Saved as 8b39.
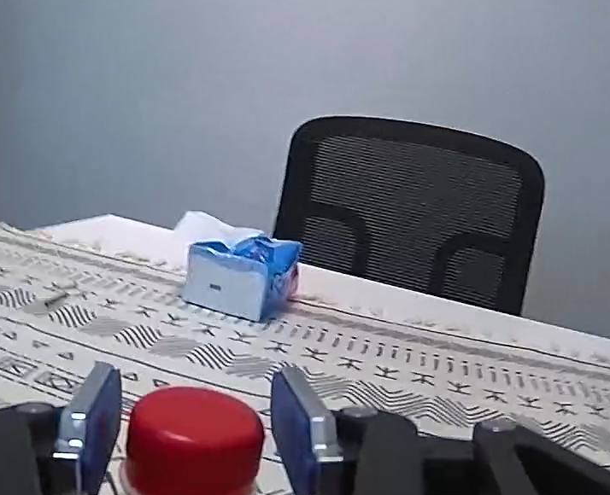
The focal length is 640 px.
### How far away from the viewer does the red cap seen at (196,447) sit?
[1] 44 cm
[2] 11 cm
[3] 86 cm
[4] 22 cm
[2] 11 cm

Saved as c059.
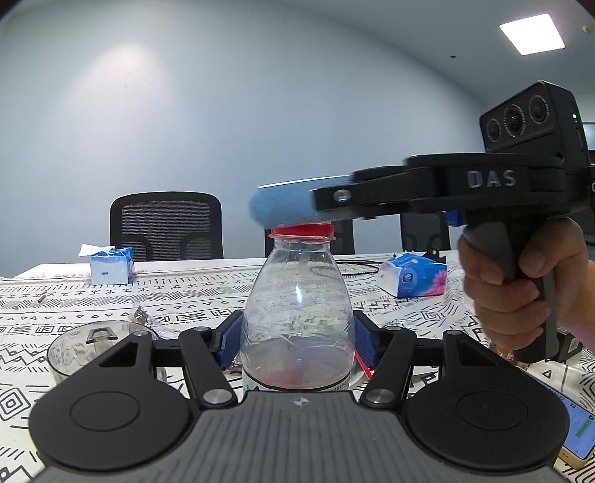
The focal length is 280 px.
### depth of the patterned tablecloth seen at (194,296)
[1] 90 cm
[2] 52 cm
[2] 52 cm

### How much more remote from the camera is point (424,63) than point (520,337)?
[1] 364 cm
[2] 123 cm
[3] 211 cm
[3] 211 cm

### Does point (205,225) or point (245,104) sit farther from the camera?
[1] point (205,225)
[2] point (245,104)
[2] point (245,104)

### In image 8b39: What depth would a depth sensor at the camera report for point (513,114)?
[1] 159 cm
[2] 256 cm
[1] 159 cm

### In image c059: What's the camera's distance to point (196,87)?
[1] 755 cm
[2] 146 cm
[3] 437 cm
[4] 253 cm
[2] 146 cm

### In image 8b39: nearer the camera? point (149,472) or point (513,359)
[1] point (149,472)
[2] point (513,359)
[1] point (149,472)

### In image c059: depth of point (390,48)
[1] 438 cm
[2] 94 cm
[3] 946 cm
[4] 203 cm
[4] 203 cm

